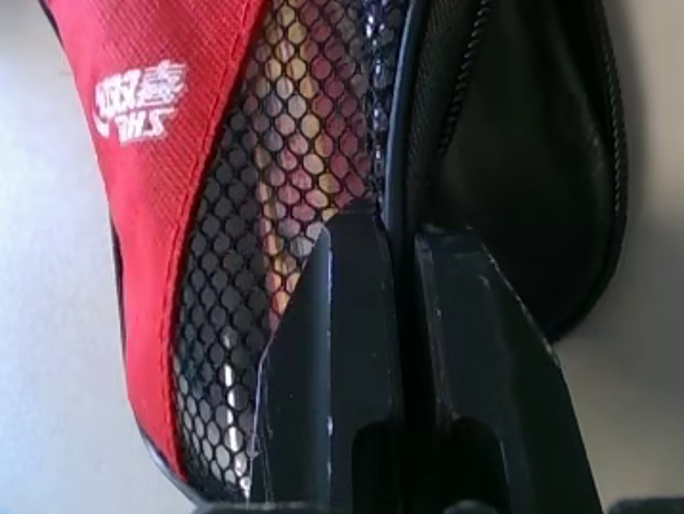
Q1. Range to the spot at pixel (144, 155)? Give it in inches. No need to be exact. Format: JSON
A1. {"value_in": 6}

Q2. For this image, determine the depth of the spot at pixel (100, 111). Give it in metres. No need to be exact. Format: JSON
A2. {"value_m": 0.16}

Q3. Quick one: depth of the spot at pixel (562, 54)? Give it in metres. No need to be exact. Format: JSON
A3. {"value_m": 0.12}

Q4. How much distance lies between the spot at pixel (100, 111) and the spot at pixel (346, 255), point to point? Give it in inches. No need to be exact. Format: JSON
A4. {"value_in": 3}

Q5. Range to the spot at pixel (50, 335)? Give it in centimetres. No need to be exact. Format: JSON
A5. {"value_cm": 25}

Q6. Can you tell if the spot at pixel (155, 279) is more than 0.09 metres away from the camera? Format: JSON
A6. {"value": true}

